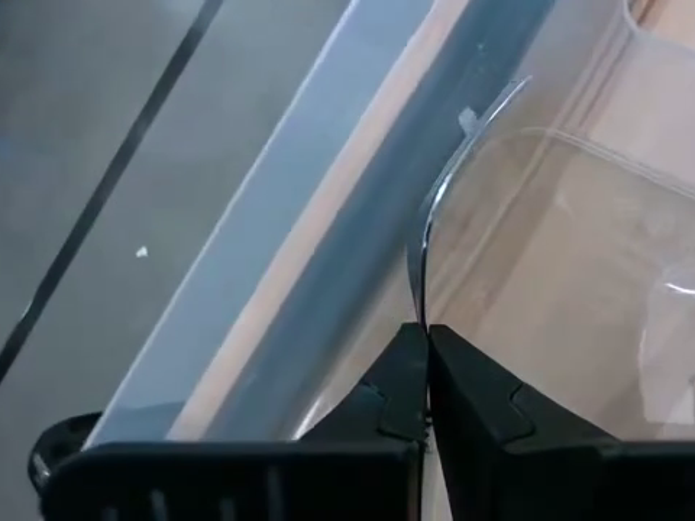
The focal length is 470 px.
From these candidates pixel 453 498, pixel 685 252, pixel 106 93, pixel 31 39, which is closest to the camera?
pixel 453 498

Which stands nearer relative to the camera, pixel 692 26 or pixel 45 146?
pixel 692 26

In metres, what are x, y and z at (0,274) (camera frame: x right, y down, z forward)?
(-1.243, 0.050, 1.784)

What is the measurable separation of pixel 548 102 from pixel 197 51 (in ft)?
5.32

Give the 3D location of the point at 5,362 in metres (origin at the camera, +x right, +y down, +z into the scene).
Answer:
(-1.166, 0.350, 1.691)

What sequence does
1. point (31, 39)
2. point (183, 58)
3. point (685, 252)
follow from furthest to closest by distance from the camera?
point (31, 39) > point (183, 58) > point (685, 252)

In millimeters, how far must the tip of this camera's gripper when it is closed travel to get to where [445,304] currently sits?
45

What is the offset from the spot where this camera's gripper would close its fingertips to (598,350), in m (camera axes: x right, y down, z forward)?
(0.053, 0.006, 0.021)

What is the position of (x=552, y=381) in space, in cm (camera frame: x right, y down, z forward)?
(6.1, 3.6, 13.3)

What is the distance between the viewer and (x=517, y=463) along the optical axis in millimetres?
52

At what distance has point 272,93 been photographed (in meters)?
1.37

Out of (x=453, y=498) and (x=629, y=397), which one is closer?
(x=453, y=498)

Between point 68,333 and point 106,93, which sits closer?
point 68,333

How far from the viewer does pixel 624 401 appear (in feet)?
0.41

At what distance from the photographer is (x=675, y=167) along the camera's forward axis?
12.9 cm

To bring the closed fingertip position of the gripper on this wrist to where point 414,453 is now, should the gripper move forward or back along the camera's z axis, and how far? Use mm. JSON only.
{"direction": "back", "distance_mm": 72}

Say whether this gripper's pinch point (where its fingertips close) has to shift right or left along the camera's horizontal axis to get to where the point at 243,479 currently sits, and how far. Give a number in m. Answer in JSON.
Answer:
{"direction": "left", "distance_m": 0.027}

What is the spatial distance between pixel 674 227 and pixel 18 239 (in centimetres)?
208.4

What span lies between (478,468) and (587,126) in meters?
0.12

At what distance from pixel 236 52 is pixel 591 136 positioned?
1511mm

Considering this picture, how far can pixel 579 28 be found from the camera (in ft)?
0.49

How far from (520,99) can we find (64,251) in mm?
1809

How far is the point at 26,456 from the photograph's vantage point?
1.56m

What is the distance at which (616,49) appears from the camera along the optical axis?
5.59 inches

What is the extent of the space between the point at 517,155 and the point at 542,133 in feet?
0.03

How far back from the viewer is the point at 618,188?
0.438ft

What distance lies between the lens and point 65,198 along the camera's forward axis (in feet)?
5.57
